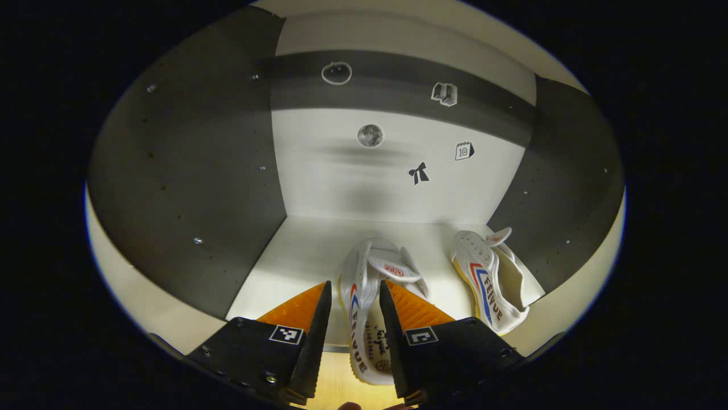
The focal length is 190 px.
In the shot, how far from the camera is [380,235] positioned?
0.320 metres

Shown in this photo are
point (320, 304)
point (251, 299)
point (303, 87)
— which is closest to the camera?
point (320, 304)

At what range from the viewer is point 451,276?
0.742 ft

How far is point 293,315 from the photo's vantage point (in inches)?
3.30

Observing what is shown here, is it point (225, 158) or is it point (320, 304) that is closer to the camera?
point (320, 304)

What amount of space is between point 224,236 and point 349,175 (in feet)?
0.693

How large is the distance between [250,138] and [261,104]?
58 millimetres

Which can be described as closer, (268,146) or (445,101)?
(445,101)

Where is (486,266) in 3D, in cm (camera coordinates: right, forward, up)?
(14.2, 16.4, -7.7)

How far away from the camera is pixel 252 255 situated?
0.207 m

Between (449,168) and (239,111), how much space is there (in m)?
0.317

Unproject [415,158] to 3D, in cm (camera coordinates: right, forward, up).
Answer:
(8.3, 26.8, 8.8)

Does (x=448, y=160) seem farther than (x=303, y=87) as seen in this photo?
Yes

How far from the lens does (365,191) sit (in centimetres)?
31.5

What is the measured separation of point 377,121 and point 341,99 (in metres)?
0.060

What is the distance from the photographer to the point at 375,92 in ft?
0.636

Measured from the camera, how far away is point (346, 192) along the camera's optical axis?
317 mm

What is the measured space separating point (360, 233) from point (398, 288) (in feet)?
0.640

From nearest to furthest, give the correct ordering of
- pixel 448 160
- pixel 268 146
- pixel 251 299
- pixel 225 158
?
pixel 225 158
pixel 251 299
pixel 268 146
pixel 448 160

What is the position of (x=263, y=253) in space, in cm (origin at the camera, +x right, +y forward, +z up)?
(-15.0, 23.8, -7.9)

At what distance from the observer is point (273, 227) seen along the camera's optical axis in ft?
0.912

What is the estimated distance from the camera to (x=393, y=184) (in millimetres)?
304

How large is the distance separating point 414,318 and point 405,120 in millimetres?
255
